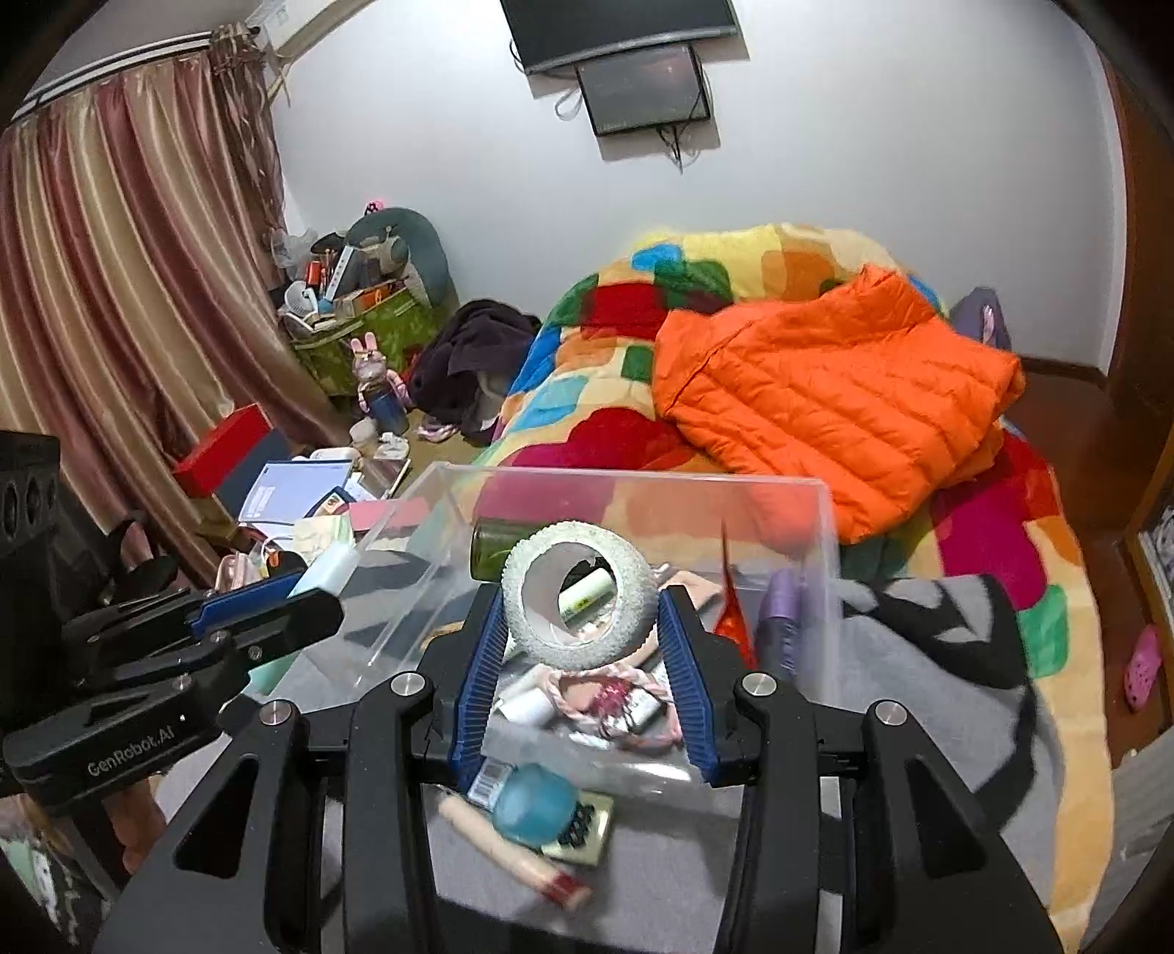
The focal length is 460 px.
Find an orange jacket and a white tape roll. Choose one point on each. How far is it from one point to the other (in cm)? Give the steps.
Orange jacket: pixel (853, 389), depth ~ 40.7 cm
White tape roll: pixel (540, 561), depth ~ 11.7 cm
Gap across the image ~ 32.5 cm
Depth gap = 40.7 - 11.7 = 29.0 cm
Distance = sqrt(gap across the image**2 + depth gap**2) = sqrt(32.5**2 + 29.0**2) = 43.6 cm
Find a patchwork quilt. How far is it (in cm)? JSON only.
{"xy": [580, 398], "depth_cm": 65.4}
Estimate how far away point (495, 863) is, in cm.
15.6
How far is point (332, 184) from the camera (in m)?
1.51
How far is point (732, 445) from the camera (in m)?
0.45
